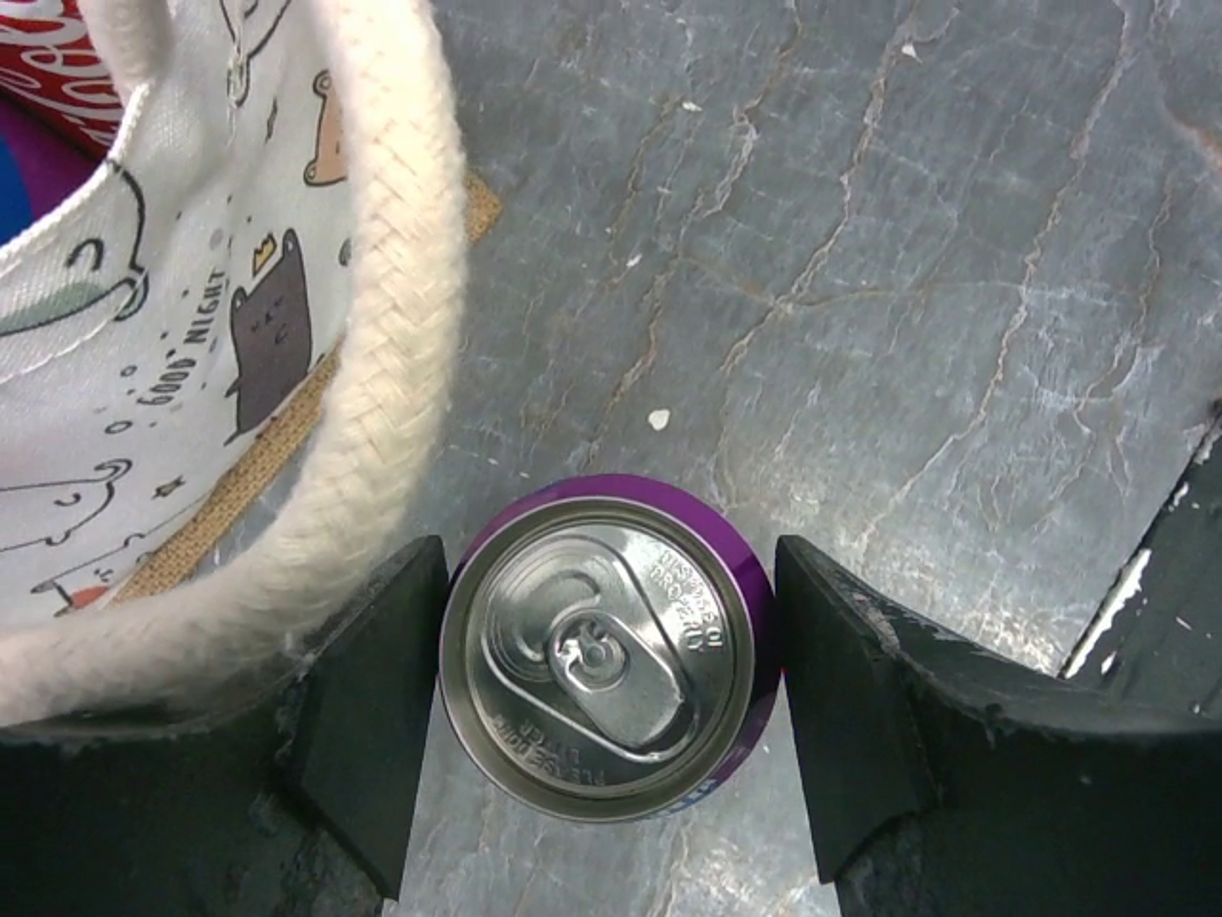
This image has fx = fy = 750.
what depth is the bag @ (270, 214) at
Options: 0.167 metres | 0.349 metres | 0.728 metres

0.167 metres

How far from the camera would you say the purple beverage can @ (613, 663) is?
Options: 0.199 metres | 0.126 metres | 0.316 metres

0.126 metres

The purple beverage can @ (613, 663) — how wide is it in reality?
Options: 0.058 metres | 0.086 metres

0.058 metres

